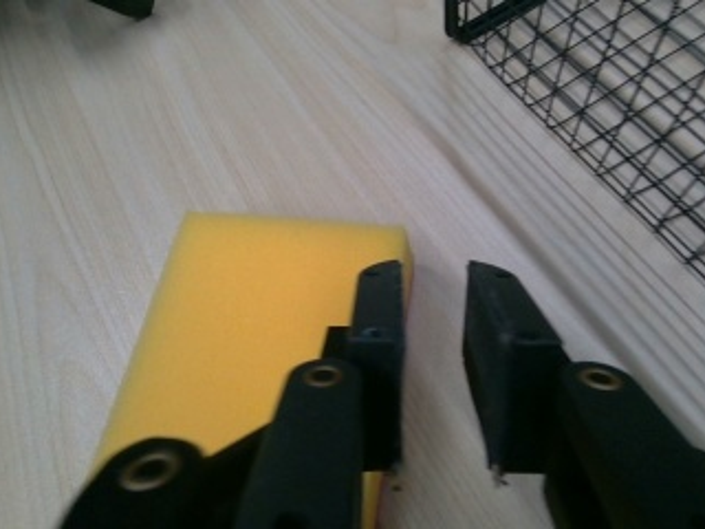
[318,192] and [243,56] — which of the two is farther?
[243,56]

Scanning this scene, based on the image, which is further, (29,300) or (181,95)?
(181,95)

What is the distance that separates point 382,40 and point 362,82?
0.95 inches

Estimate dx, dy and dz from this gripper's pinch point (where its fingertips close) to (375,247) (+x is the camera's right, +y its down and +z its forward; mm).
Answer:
(-10, -11, 27)

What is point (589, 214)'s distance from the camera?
6.15 inches

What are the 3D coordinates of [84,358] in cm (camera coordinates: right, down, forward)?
(-9.3, 3.3, 17.2)

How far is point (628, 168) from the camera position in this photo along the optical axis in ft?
0.526

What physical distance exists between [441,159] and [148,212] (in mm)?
115

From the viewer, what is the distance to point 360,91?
0.197 meters

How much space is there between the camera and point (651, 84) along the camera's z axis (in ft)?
0.561

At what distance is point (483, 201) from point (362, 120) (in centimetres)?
6.0

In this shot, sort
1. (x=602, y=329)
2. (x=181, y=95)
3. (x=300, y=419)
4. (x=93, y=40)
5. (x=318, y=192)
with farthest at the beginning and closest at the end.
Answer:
(x=93, y=40), (x=181, y=95), (x=318, y=192), (x=602, y=329), (x=300, y=419)

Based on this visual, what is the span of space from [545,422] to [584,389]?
0.039 feet

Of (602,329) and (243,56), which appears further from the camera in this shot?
(243,56)

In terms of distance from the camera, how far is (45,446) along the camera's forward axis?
16.2 cm

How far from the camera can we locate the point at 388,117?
0.189 metres

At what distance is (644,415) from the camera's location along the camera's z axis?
0.059 m

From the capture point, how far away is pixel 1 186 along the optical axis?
21.4cm

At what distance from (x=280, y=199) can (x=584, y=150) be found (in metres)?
0.113

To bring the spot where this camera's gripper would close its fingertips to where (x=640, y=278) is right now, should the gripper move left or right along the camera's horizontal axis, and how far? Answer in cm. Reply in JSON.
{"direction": "right", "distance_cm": 7.4}

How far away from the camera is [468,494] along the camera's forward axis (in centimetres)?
13.0

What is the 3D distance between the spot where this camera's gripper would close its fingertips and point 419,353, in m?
0.043

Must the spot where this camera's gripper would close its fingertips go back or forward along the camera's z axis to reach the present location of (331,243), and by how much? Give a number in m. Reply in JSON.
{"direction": "forward", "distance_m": 0.029}

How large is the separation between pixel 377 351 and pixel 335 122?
0.452 feet

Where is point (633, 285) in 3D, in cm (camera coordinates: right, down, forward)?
(8.8, 0.7, 14.4)

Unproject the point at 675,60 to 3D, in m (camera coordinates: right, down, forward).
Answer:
(0.123, -0.078, 0.173)

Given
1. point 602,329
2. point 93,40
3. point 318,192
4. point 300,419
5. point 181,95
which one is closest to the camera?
point 300,419
